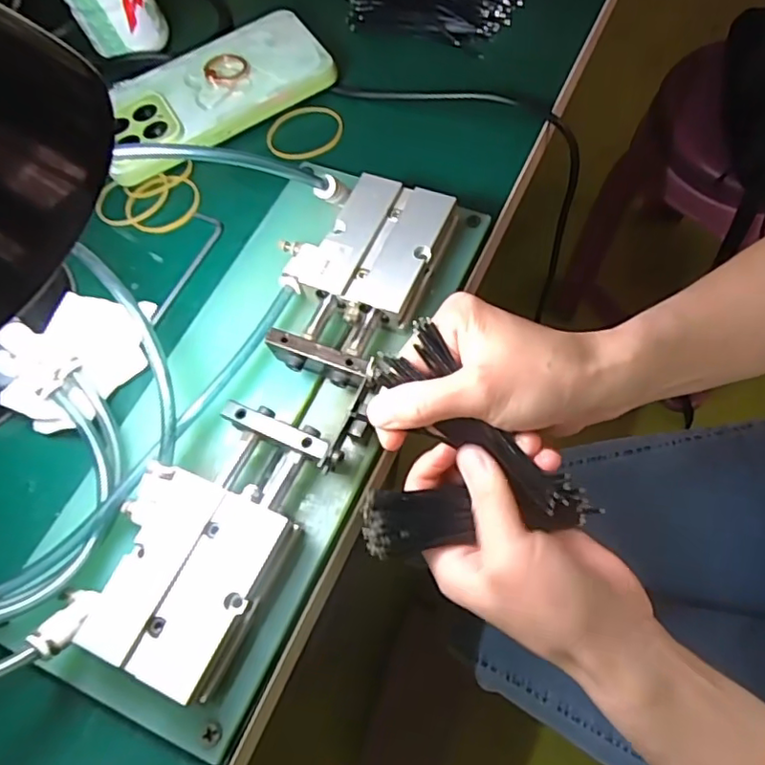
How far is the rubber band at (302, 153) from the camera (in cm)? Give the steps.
Edges: (265, 142), (344, 125)
Physical size ≈ 5.1 cm
Apparent size = sqrt((344 - 265)^2 + (142 - 125)^2) = 81 px
Focal length ≈ 590 px
Depth = focal length * physical size / apparent size = 590 * 5.1 / 81 = 37.1 cm
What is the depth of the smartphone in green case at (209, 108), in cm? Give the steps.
Edges: (110, 169), (334, 62)
Physical size ≈ 15.8 cm
Apparent size = sqrt((334 - 110)^2 + (169 - 62)^2) = 248 px
Depth = focal length * physical size / apparent size = 590 * 15.8 / 248 = 37.6 cm
